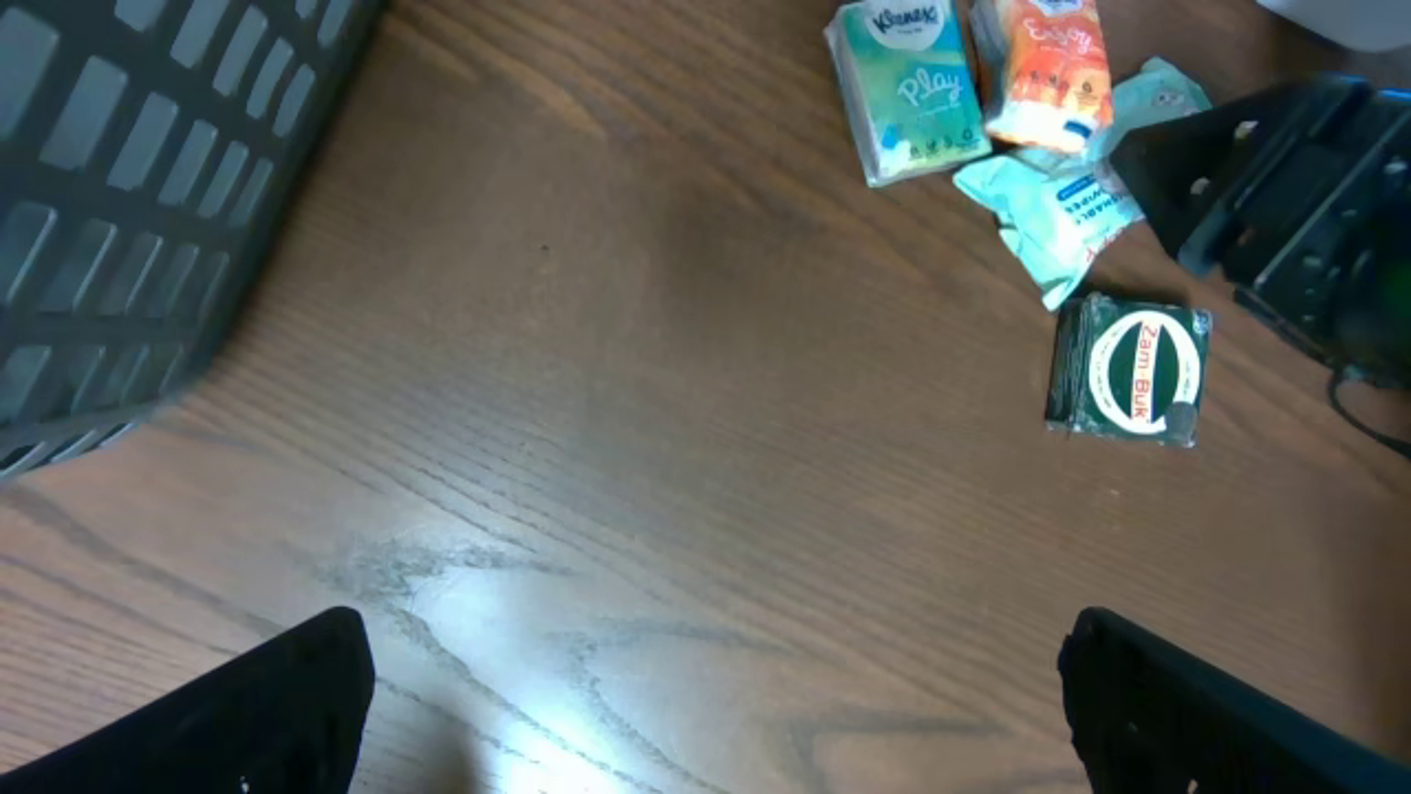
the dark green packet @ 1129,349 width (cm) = 6.6
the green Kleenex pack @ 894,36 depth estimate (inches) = 11.8
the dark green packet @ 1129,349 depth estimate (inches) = 12.7
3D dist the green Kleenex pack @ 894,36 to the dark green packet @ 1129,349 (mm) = 174
